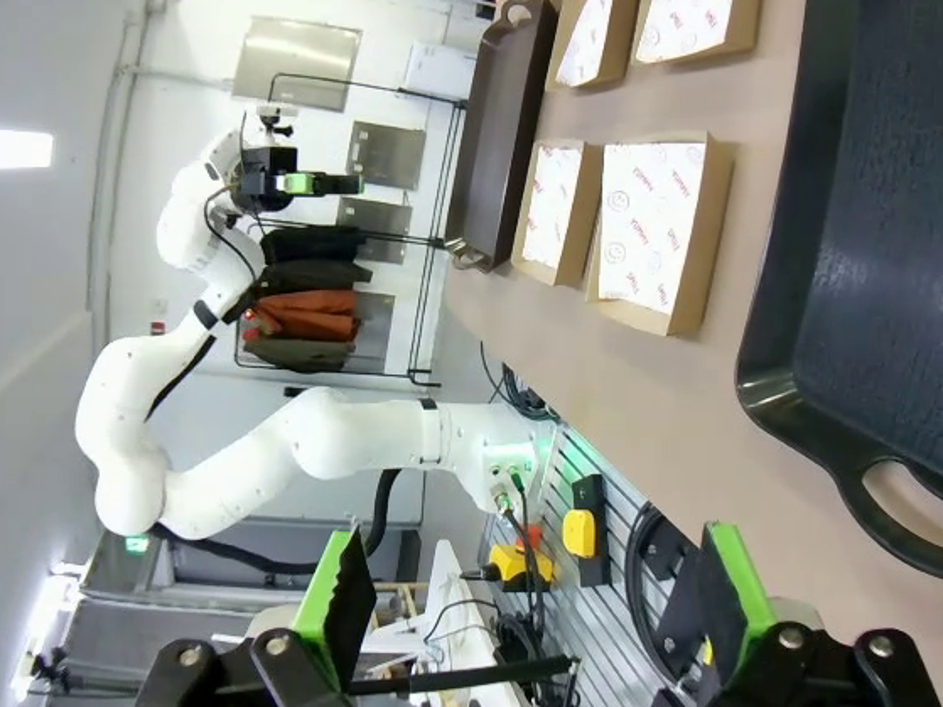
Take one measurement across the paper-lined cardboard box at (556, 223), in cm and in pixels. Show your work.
Physical size ≈ 14.6 cm
Edge pixels: (545, 281), (573, 142)
Apparent size = sqrt((573 - 545)^2 + (281 - 142)^2) = 142 px
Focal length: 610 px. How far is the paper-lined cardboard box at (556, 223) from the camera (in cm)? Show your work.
Depth = focal length * physical size / apparent size = 610 * 14.6 / 142 = 62.7 cm
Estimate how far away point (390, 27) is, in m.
3.725
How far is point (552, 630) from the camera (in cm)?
88.2
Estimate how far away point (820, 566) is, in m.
0.301
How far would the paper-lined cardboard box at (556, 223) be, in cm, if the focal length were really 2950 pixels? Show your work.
Depth = focal length * physical size / apparent size = 2950 * 14.6 / 142 = 303.3 cm
